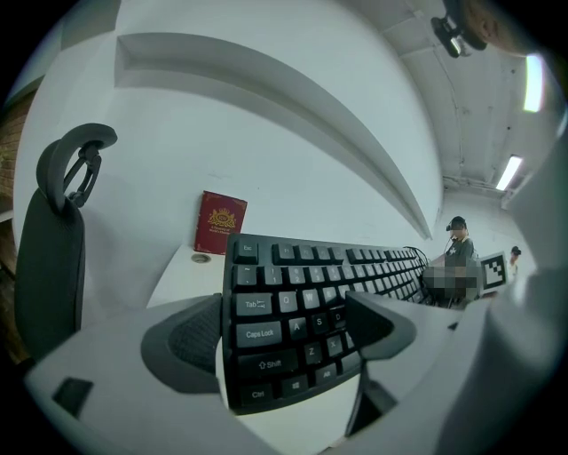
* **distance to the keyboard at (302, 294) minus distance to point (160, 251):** -31.2 centimetres
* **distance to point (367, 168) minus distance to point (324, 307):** 67.1 centimetres
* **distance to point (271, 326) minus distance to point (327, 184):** -57.9 centimetres
